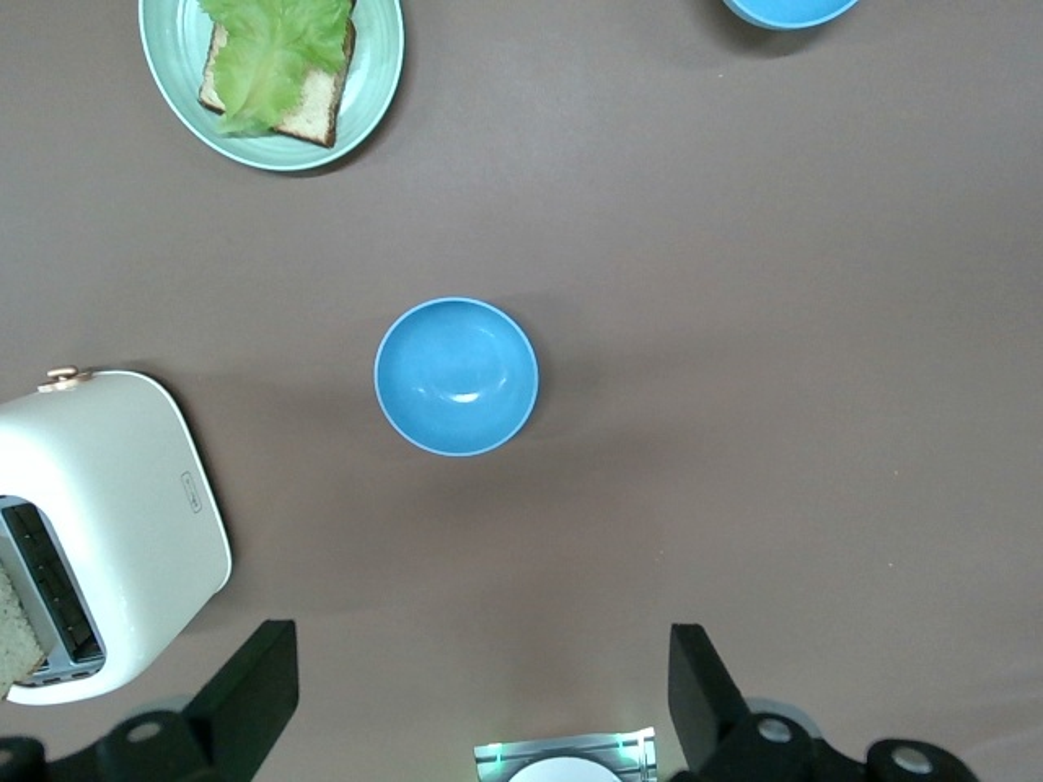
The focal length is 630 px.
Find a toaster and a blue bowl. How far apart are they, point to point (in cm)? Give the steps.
Toaster: at (114, 541), depth ≈ 45.6 cm
Blue bowl: at (453, 367), depth ≈ 55.8 cm
Difference across the image ≈ 27.0 cm
Depth difference = 55.8 - 45.6 = 10.2 cm
Distance = √(difference across the image² + depth difference²) = √(27.0² + 10.2²) = 28.9 cm
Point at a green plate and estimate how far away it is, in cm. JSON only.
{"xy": [175, 25], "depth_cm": 48.6}
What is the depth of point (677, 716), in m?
0.142
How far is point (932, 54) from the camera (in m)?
0.505
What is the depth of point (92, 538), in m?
0.441
